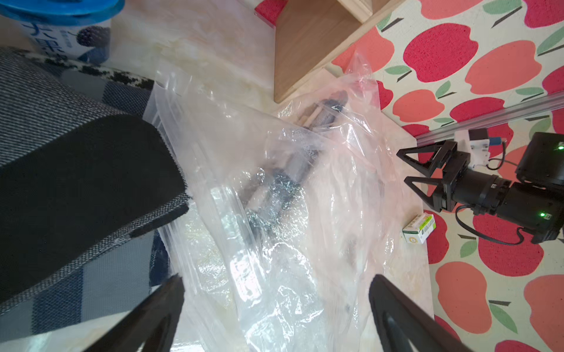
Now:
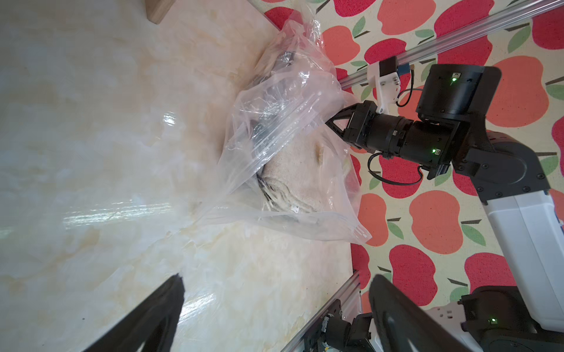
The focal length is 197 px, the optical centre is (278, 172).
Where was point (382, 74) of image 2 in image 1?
[472, 138]
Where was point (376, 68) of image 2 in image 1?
[465, 133]
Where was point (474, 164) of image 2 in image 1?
moved
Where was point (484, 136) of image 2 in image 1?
moved
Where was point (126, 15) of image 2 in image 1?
[264, 100]
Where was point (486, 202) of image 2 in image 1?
moved
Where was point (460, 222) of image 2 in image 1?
out of view
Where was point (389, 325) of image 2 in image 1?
on the gripper
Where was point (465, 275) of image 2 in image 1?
out of view
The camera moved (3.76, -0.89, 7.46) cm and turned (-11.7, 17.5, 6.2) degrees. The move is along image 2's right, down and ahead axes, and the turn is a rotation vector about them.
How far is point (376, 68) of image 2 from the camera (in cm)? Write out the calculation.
In image 1: (465, 133)
Lens distortion: small, but non-square pixels can throw off triangulation
Estimated depth ≈ 29.4 cm
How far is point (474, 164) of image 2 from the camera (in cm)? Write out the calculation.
In image 1: it moved, so can't triangulate
Estimated depth ≈ 21.6 cm
